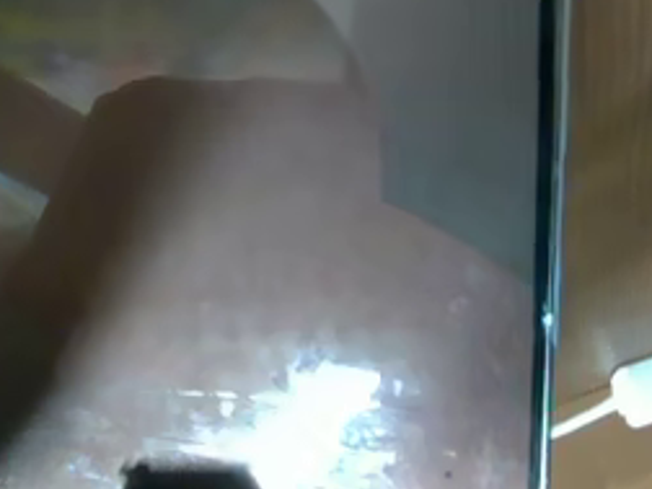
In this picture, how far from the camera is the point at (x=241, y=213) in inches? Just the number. 3.0
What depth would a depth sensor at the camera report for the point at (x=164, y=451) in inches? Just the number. 3.4
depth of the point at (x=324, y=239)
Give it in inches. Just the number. 3.0
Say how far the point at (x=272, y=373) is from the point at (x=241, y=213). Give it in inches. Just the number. 0.7
